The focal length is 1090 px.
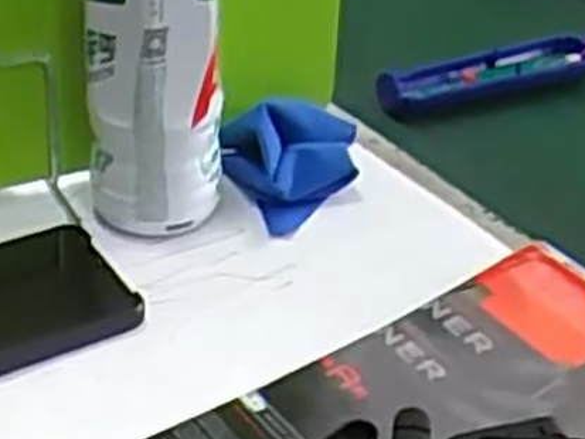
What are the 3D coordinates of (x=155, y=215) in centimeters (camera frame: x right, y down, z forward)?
(-6.6, -0.2, 52.4)

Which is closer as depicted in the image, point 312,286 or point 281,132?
point 312,286

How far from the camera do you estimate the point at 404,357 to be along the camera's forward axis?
0.470 meters

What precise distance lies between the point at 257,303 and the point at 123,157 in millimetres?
94

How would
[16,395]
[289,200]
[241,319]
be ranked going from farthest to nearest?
1. [289,200]
2. [241,319]
3. [16,395]

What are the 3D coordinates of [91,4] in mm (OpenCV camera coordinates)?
(-88, -94, 473)

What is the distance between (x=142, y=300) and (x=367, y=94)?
25.7cm

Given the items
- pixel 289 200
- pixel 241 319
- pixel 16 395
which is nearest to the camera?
pixel 16 395

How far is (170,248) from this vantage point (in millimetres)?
532

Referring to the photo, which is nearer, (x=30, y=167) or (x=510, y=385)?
(x=510, y=385)

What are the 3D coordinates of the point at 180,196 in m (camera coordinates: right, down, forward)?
(-0.054, -0.011, 0.524)

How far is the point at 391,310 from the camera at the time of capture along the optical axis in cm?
49.0

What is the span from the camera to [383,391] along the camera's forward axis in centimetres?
45.7

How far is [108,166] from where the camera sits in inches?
20.56

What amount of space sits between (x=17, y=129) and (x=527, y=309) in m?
0.269

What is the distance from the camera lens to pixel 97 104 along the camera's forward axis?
19.78 inches

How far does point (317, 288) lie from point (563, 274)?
0.111m

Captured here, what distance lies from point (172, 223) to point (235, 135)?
7.1 centimetres

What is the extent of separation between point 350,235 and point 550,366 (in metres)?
0.124

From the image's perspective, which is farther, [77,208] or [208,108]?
[77,208]

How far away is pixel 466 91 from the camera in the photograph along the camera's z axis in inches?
27.17

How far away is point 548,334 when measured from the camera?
0.479 m

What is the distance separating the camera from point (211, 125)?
20.36 inches
